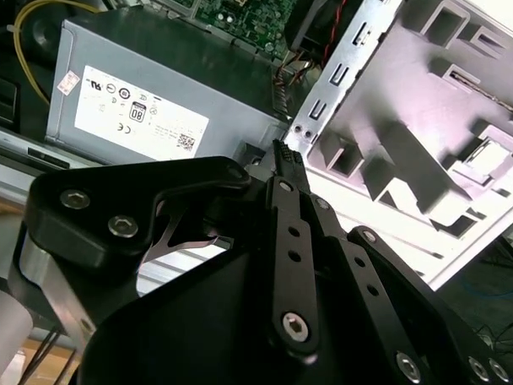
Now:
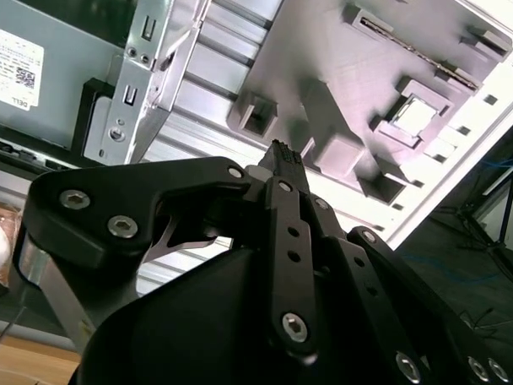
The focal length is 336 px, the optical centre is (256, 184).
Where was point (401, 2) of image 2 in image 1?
[489, 57]
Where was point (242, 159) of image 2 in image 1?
[316, 191]
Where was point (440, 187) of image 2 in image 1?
[502, 219]
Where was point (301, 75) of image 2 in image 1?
[380, 117]
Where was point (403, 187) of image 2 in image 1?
[474, 222]
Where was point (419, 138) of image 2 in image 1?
[490, 177]
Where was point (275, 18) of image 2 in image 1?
[365, 67]
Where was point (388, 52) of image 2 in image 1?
[468, 99]
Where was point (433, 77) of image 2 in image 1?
[507, 121]
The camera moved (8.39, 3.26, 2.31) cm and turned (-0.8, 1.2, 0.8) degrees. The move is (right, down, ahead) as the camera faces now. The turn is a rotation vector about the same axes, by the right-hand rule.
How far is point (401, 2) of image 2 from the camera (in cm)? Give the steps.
Match in image 1: (489, 57)
Lens distortion: small
Corrected for the turn = (489, 57) rotated by (0.8, -1.2, -0.8) degrees = (478, 50)
Shift in x = 478 − 401 = 77 px
Pixels from centre = 478 − 256 = 222 px
Depth = (focal length × move right − pixels from centre × move ahead) ÷ shift = (336 × 8.39 − 222 × 2.31) ÷ 77 = (2819.04 − 512.82) ÷ 77 = 2306.22 ÷ 77 = 30.0 cm
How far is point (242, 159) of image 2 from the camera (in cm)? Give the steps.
Match in image 1: (316, 191)
Lens distortion: small
Corrected for the turn = (316, 191) rotated by (0.8, -1.2, -0.8) degrees = (309, 186)
Shift in x = 309 − 242 = 67 px
Pixels from centre = 309 − 256 = 53 px
Depth = (focal length × move right − pixels from centre × move ahead) ÷ shift = (336 × 8.39 − 53 × 2.31) ÷ 67 = (2819.04 − 122.43) ÷ 67 = 2696.61 ÷ 67 = 40.2 cm
